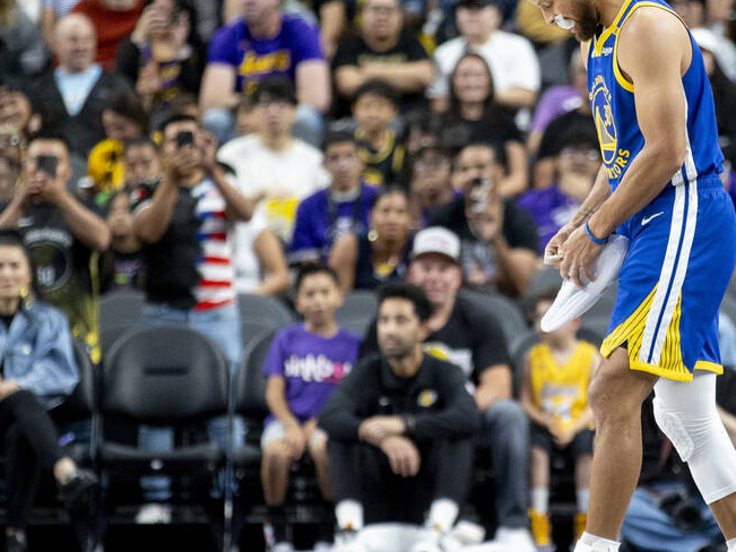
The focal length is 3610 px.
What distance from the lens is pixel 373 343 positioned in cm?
1791

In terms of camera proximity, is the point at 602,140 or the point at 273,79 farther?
the point at 273,79

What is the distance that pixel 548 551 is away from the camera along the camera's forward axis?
17.6 metres

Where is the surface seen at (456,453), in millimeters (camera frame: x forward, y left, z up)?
(17046, -416, -835)

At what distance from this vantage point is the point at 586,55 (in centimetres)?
1153

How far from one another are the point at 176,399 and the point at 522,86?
579cm

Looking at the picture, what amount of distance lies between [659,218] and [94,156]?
11.5 m

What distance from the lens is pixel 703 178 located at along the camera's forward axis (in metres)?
11.0

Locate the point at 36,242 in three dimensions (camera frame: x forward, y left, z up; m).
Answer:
(19.55, 1.79, 0.18)

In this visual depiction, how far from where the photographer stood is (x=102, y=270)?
68.2ft

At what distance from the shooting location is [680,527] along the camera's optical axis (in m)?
16.8

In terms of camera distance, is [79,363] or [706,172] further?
[79,363]

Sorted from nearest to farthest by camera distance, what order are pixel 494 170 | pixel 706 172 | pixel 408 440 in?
pixel 706 172 → pixel 408 440 → pixel 494 170

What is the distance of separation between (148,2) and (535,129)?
11.1 feet

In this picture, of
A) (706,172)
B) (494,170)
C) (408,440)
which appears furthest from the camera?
(494,170)

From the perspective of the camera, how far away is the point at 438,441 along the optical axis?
17267 millimetres

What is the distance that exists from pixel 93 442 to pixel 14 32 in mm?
7390

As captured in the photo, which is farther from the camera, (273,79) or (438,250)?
(273,79)

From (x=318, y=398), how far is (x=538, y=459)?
4.33ft

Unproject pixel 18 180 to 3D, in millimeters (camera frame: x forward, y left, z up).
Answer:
(20664, 1991, 545)

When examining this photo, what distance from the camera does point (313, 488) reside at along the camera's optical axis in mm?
18268

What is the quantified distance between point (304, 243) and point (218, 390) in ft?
8.26

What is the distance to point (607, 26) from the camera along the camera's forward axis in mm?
11106
